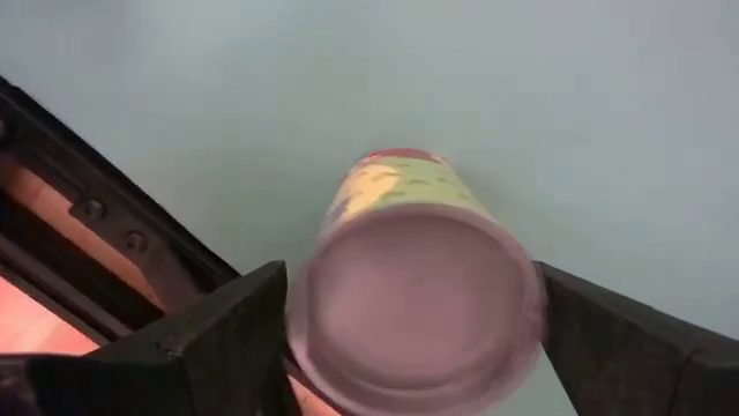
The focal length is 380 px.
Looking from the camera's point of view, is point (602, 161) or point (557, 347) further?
point (602, 161)

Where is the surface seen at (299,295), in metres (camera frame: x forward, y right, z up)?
(0.091, -0.018, -0.020)

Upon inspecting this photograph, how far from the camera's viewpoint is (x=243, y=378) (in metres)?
0.08

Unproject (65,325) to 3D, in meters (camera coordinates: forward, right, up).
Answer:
(0.185, -0.154, -0.057)

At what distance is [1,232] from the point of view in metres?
0.17

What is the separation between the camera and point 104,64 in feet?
0.50

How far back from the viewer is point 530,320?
3.76 inches

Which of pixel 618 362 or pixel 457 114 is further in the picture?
pixel 457 114

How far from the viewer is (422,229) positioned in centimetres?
9.1

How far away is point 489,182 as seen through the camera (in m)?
0.17

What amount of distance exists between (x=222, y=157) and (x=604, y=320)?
0.499 feet

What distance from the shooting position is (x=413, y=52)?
149 mm

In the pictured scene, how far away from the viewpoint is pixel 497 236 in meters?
0.09

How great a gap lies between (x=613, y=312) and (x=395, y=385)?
0.189 ft

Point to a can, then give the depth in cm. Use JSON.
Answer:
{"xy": [416, 288], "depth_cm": 9.5}

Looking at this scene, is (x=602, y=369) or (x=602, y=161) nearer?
(x=602, y=369)

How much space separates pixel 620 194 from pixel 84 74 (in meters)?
0.24

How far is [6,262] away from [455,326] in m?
0.21
